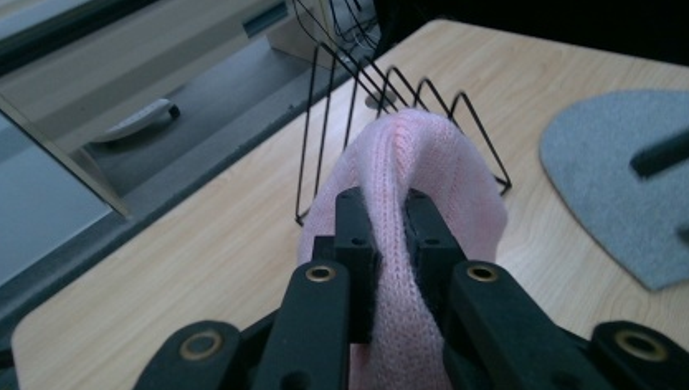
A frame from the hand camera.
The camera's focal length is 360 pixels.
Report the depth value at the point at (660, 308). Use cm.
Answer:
About 28.9cm from the camera.
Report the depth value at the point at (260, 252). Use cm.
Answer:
About 41.1cm from the camera.
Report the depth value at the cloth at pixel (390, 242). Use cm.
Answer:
About 9.0cm from the camera.
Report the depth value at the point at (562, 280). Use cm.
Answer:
About 32.0cm from the camera.
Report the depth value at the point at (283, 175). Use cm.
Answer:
About 48.6cm from the camera.
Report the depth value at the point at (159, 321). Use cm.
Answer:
About 37.9cm from the camera.
